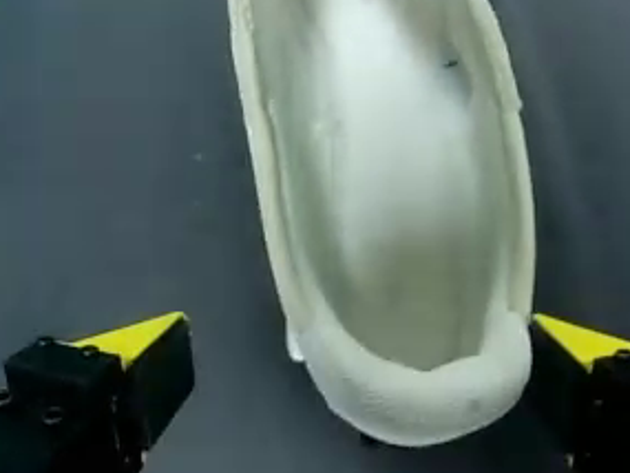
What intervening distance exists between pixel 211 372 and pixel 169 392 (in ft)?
0.362

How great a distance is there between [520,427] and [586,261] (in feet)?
0.268

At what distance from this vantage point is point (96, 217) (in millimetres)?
223

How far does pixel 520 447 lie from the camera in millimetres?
184

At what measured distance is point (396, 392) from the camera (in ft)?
0.291

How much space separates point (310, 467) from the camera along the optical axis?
0.645 ft

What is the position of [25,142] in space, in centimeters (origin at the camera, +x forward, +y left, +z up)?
(23.6, 17.3, 4.6)

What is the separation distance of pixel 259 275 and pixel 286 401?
2.29 inches

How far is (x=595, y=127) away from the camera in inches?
7.59

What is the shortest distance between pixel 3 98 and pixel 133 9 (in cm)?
10.7

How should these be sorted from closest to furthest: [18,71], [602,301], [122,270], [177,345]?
[177,345]
[602,301]
[122,270]
[18,71]

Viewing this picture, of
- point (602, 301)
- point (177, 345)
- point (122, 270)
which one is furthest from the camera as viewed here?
point (122, 270)

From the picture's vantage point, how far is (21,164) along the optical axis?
23.4cm

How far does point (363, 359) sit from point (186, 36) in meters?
0.202

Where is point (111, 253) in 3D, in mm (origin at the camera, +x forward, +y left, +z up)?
(220, 102, -12)

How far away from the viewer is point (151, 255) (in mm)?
216

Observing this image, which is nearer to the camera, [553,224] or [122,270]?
[553,224]

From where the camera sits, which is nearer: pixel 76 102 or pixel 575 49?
pixel 575 49

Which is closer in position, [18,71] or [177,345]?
[177,345]

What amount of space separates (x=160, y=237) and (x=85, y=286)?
0.051 m

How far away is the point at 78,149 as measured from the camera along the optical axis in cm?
22.9

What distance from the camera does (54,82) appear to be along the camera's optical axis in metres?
0.237

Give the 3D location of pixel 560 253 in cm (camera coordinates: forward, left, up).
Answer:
(19.0, -10.9, -1.1)
